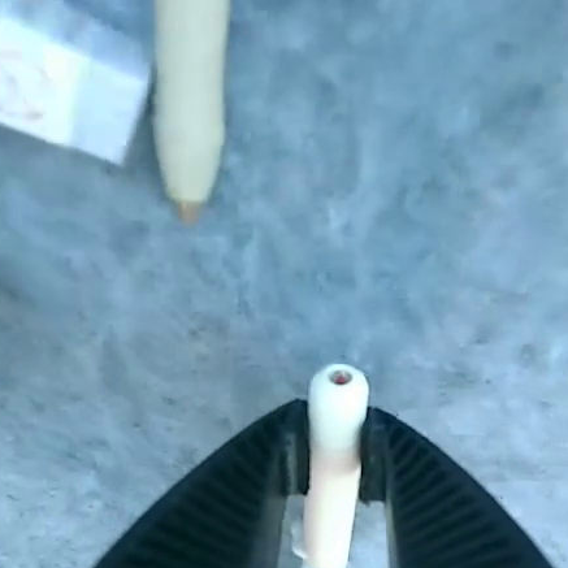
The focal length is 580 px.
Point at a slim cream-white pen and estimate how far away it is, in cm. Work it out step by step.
Position in the image: (191, 26)
Edges: (155, 110), (222, 111)
Size in pixels = √((222 − 155)² + (111 − 110)²) = 67 px
Real size ≈ 1.1 cm
Depth = focal length × real size / size in pixels = 580 × 1.1 / 67 = 9.5 cm
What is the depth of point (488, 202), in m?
0.104
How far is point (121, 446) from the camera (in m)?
0.158
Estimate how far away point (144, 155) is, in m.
0.106
